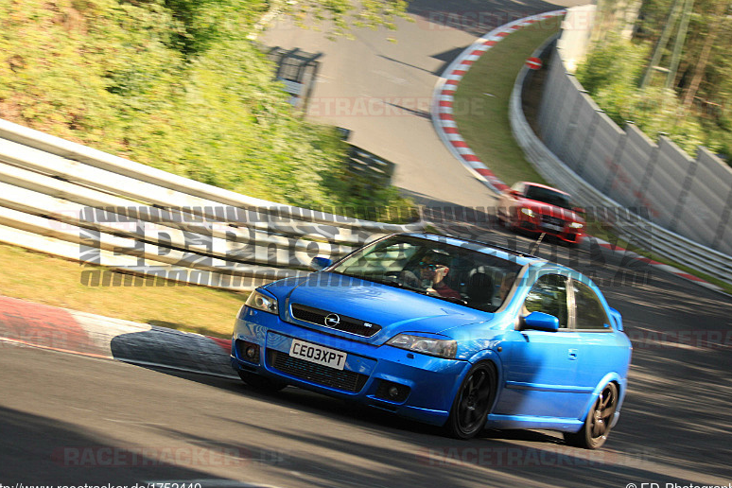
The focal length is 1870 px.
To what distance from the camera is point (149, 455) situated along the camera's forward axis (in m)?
9.63

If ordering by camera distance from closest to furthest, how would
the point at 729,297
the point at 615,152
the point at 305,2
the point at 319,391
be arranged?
the point at 319,391, the point at 305,2, the point at 729,297, the point at 615,152

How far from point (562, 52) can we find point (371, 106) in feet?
33.3

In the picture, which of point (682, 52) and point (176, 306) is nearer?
point (176, 306)

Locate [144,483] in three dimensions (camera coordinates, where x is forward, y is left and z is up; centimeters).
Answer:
(870, 103, -112)

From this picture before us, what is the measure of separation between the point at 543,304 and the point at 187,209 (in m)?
5.51

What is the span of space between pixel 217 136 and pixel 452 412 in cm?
1139

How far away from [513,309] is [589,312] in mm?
2234

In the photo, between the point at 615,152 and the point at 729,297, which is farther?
the point at 615,152

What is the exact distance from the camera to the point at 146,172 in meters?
19.1

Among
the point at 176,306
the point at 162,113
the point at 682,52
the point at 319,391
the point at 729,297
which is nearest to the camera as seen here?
the point at 319,391

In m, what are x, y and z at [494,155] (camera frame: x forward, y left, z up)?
(60.28, -4.13, 2.85)

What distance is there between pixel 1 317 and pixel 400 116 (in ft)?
161

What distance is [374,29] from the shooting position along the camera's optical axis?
38003mm

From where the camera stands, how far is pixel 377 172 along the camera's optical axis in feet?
99.1

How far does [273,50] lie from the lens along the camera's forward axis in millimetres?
33034

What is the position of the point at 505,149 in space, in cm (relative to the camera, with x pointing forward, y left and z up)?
(6225, -464, 313)

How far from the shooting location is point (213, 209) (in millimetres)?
20297

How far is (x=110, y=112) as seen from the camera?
22.0m

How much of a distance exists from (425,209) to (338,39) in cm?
3599

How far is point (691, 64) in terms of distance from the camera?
7338 centimetres

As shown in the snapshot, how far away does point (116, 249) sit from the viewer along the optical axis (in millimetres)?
19062

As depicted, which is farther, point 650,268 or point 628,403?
point 650,268
